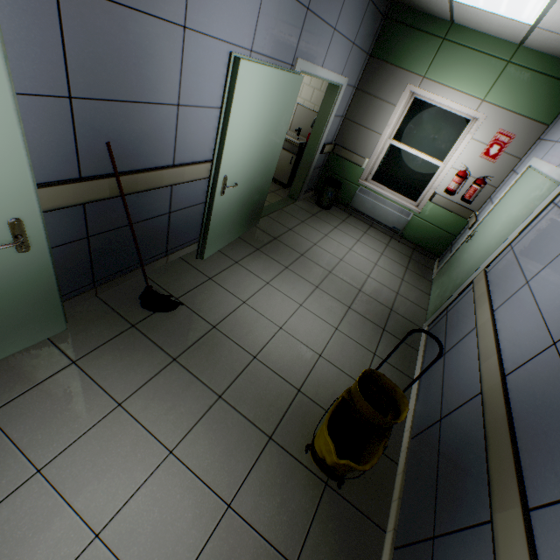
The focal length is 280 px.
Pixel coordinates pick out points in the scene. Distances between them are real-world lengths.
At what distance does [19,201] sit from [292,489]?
2.41 m

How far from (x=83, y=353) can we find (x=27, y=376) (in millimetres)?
336

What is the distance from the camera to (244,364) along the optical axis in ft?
8.34

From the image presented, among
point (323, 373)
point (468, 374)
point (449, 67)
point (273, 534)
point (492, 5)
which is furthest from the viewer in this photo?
point (449, 67)

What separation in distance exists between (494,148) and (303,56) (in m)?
3.49

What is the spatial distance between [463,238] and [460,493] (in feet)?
14.3

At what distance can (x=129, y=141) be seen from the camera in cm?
206

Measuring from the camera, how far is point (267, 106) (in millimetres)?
2896

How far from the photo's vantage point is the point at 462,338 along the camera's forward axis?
2637mm

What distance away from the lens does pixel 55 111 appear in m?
1.59

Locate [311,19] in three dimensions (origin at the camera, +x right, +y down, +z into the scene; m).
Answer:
(0.35, -2.82, 3.04)

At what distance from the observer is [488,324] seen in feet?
7.33

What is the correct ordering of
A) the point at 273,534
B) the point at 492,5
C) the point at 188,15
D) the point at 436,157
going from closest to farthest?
1. the point at 273,534
2. the point at 188,15
3. the point at 492,5
4. the point at 436,157

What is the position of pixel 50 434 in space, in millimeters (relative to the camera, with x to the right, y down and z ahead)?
(-1429, 961, 1742)

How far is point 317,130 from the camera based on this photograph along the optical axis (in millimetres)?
4949

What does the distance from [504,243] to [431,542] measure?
282 cm

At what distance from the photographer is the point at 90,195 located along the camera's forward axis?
6.50ft

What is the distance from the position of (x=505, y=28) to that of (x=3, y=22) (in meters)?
5.17

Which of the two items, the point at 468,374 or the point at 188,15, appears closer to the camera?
the point at 188,15

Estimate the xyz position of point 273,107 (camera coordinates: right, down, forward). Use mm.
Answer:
(-71, -1864, 3020)

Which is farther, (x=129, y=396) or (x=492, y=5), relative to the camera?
(x=492, y=5)

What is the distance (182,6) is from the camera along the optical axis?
1.86 metres

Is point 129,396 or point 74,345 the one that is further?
point 74,345
